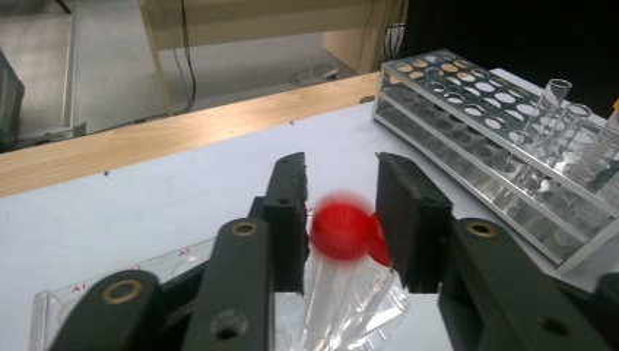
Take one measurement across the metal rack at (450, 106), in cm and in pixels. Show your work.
True size ≈ 24.1 cm
Edges: (398, 60), (611, 236)
Size in pixels = √((611 - 398)² + (236 - 60)²) = 276 px
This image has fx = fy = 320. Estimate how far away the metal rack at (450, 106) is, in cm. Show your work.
Depth = focal length × true size / size in pixels = 320 × 24.1 / 276 = 27.9 cm
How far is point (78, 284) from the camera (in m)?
0.220
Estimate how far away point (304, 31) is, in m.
1.541
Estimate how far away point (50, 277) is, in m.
0.223
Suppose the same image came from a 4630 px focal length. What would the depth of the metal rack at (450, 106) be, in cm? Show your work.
Depth = focal length × true size / size in pixels = 4630 × 24.1 / 276 = 404.3 cm
